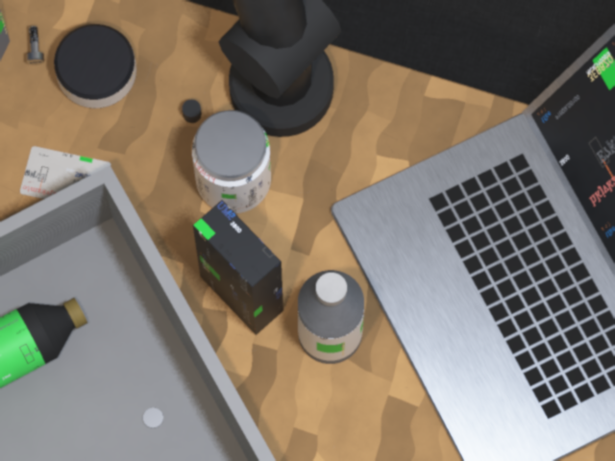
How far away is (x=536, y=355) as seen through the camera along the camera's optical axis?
8.765ft

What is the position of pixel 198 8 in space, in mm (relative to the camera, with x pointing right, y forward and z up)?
(-117, 2797, 238)

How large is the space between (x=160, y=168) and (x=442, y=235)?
304 millimetres

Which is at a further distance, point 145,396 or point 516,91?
point 516,91

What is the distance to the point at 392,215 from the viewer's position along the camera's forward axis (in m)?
2.717

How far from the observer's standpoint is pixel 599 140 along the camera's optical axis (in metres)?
2.671

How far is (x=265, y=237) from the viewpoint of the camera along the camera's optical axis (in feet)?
8.931

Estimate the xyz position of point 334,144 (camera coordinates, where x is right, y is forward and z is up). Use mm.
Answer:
(29, 2752, 91)

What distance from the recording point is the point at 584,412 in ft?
8.711

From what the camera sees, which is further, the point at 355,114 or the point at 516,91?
the point at 516,91

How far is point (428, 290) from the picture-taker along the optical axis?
106.02 inches

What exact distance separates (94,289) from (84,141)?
0.163 metres

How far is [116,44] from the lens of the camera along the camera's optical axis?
2748 millimetres

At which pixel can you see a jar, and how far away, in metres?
(232, 160), 2.623 metres

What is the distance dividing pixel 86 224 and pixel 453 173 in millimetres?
385

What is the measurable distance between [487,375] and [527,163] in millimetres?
231

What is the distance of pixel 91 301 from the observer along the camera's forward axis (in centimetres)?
269.9

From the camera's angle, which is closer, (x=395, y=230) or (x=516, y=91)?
(x=395, y=230)

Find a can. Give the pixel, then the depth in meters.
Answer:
(95,65), 2.741 meters
